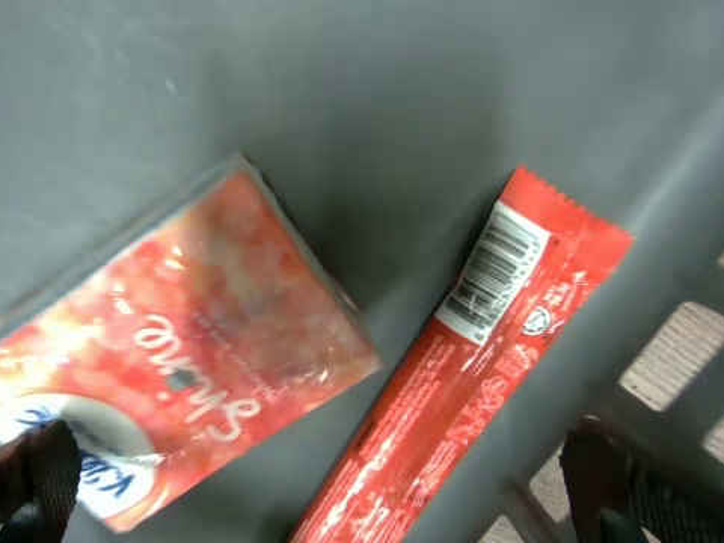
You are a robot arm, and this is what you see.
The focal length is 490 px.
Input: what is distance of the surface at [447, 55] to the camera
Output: approx. 11.1 cm
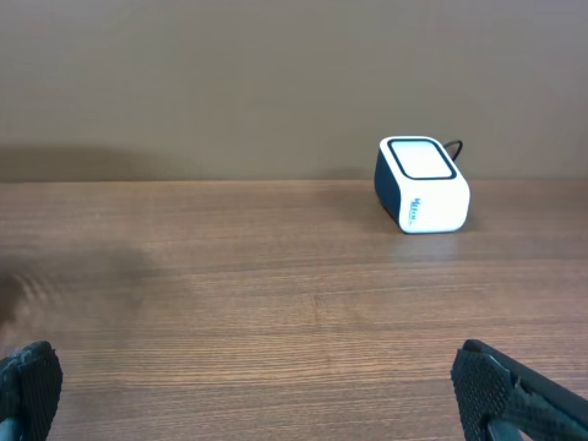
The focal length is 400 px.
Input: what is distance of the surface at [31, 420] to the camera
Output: approx. 7.9 cm
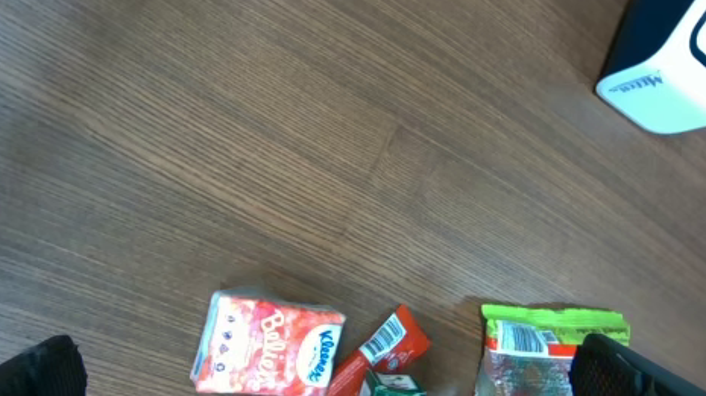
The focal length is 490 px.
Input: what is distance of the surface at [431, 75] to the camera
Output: approx. 33.3 cm
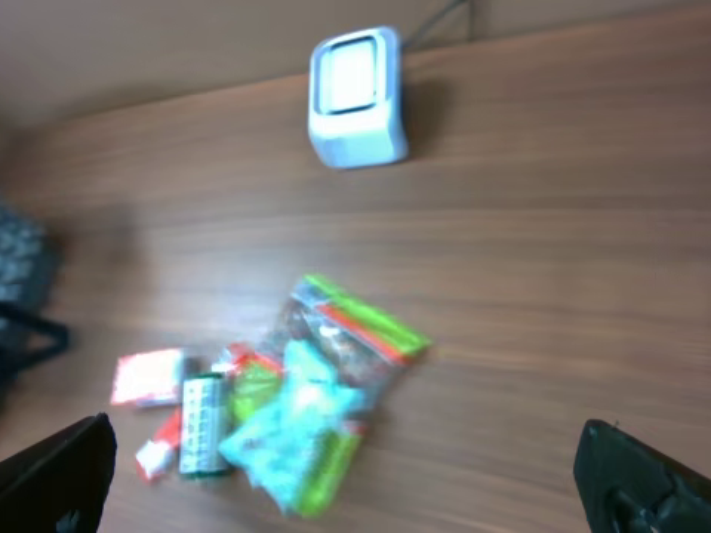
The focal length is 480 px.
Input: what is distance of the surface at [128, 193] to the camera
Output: approx. 69.3 cm
